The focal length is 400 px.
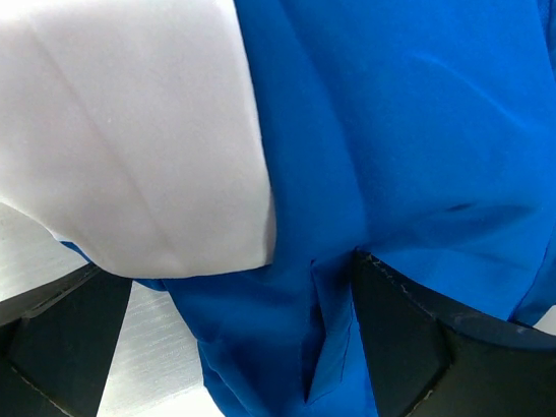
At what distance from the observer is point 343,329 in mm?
155

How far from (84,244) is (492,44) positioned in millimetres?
148

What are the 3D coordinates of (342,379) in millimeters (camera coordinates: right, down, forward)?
(28, 75, 174)

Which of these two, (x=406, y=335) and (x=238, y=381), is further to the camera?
(x=238, y=381)

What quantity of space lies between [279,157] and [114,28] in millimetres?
53

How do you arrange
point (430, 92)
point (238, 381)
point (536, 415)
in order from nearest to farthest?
point (536, 415)
point (430, 92)
point (238, 381)

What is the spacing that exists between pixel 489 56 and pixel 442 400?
11.6cm

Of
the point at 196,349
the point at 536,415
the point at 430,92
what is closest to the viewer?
the point at 536,415

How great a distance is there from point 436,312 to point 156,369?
129 mm

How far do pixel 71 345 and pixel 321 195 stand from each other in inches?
3.18

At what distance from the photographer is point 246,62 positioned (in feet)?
0.34

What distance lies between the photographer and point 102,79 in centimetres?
9.4

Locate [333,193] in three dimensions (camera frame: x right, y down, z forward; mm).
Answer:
(17, -4, 124)

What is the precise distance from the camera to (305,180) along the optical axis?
0.12m

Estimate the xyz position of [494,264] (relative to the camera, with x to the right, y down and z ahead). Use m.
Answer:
(0.095, 0.025, 0.180)

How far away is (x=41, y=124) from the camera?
9.6 cm

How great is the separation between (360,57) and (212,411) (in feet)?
0.56

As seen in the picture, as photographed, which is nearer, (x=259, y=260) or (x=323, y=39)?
(x=323, y=39)

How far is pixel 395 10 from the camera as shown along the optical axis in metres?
0.12

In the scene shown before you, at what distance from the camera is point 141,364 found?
0.545 ft

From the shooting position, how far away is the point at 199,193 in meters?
0.11

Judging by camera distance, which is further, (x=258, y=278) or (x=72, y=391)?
(x=258, y=278)

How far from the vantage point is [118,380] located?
16.4 centimetres
